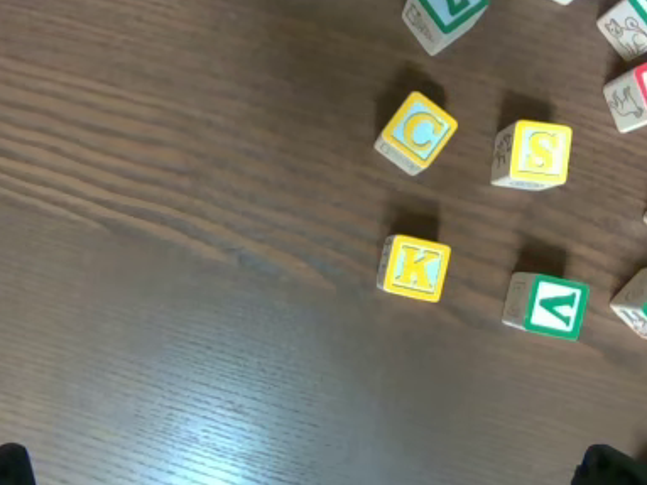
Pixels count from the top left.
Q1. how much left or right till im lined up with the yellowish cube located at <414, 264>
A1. Right: 0.060 metres

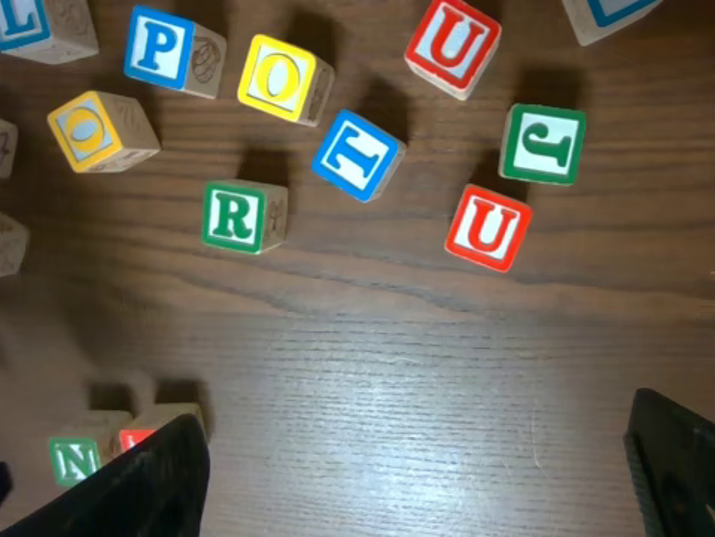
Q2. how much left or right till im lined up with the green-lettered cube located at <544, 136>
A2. Right: 0.058 metres

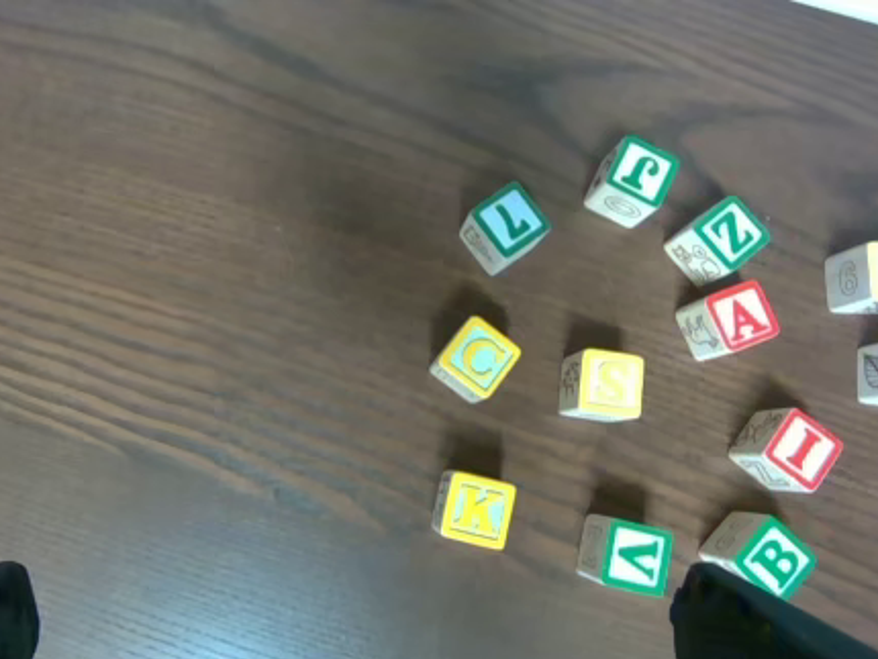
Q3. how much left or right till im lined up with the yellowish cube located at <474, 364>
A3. Right: 0.059 metres

